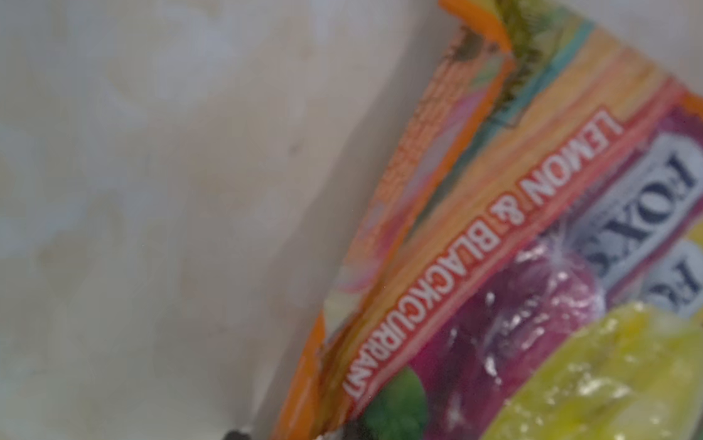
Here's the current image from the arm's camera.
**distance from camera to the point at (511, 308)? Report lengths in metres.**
0.080 metres

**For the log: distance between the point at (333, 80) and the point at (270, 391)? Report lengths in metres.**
0.068 metres

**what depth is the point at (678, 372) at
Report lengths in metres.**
0.086 metres

